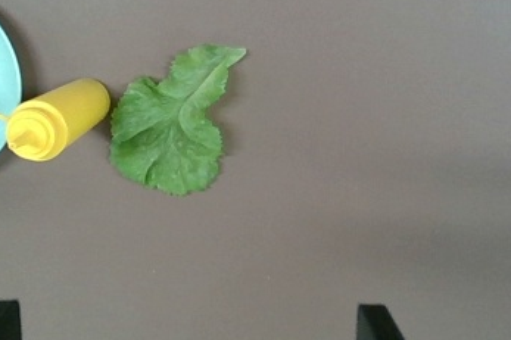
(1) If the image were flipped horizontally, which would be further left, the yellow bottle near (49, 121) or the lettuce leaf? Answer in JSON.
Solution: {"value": "the lettuce leaf"}
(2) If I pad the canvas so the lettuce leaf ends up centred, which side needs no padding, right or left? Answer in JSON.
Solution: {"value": "right"}
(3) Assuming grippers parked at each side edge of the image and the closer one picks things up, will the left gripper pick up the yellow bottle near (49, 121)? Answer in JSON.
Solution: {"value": "yes"}
